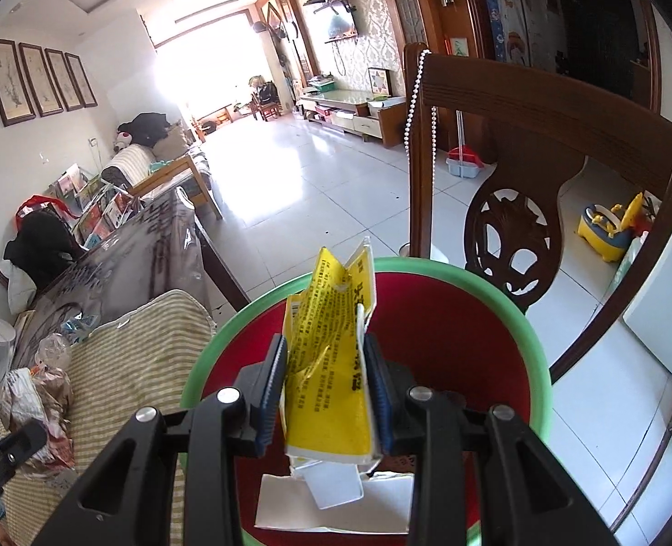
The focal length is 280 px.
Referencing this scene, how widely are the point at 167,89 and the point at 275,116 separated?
2104 millimetres

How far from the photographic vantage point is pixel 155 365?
255 millimetres

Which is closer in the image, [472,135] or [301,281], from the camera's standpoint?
[301,281]

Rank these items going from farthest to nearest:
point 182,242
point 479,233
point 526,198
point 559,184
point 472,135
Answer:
point 472,135, point 182,242, point 479,233, point 526,198, point 559,184

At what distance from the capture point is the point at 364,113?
7.560 feet

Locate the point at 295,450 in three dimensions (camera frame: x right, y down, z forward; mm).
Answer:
(-13, 57, 77)

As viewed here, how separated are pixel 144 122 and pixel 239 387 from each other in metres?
3.728

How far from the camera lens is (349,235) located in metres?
1.535

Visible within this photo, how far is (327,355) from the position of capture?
102 mm

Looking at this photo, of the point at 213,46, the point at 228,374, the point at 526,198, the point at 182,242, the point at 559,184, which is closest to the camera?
the point at 228,374

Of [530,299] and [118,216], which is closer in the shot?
[530,299]

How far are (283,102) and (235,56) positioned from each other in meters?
1.283

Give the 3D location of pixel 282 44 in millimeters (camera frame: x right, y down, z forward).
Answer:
(-815, -3637, 3332)

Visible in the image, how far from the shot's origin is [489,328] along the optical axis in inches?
6.86

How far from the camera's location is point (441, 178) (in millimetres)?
1730

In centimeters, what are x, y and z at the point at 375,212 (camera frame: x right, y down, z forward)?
(23.0, -35.2, 162.0)

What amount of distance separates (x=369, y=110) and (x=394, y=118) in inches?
11.78

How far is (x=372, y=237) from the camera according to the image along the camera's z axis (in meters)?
1.473

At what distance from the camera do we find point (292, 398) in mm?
91

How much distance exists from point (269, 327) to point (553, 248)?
0.341 meters

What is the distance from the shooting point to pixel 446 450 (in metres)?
0.052

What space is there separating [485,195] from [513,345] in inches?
10.39

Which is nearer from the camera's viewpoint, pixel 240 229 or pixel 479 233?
pixel 479 233
